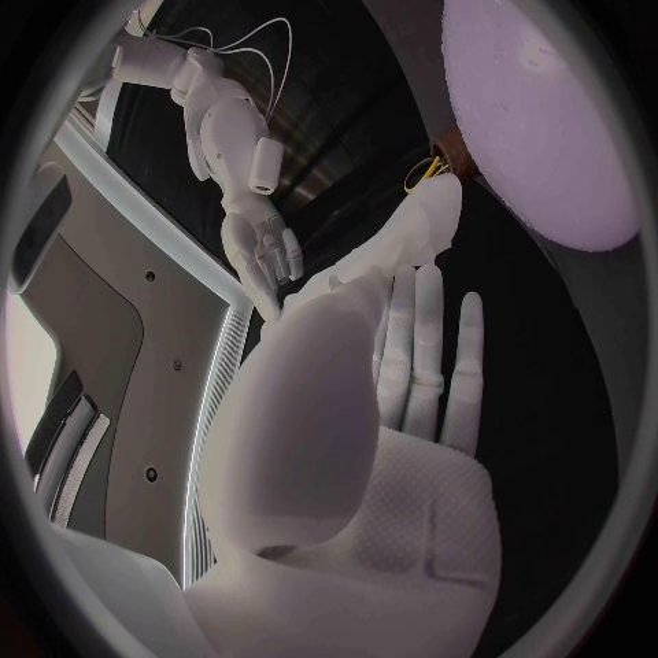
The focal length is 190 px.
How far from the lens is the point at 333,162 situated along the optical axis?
0.911m

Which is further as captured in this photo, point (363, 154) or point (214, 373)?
point (214, 373)

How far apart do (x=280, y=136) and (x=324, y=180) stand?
337 mm

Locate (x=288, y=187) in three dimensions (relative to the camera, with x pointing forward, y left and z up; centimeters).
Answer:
(102.1, 26.8, 72.0)

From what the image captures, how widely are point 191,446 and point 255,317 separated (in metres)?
0.903

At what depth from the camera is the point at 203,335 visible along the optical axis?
46.12 inches

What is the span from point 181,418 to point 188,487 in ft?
1.214

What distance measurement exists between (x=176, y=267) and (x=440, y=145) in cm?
156.5

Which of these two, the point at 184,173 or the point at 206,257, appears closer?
the point at 184,173

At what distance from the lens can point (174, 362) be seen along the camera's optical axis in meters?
0.981

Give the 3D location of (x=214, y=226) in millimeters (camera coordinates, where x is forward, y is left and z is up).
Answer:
(1133, 857, 611)

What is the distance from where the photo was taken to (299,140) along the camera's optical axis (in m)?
0.835

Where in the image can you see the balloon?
(549, 124)

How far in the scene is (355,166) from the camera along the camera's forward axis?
89.8 centimetres

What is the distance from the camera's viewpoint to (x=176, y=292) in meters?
1.045

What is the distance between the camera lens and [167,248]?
101.8cm

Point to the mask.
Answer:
(427, 226)

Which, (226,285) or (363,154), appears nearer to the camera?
(363,154)

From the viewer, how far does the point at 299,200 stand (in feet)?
3.552
